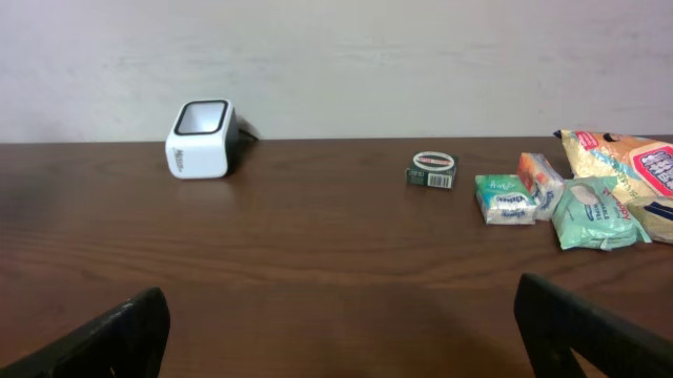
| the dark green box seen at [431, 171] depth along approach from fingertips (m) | 0.35 |
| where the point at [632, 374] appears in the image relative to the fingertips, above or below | below |
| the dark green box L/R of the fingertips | right |
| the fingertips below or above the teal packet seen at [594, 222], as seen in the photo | below |
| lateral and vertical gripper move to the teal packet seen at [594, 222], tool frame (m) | 0.26 right, 0.10 down |
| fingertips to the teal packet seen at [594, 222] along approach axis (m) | 0.23 |
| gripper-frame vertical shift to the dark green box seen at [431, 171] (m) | 0.10 down |
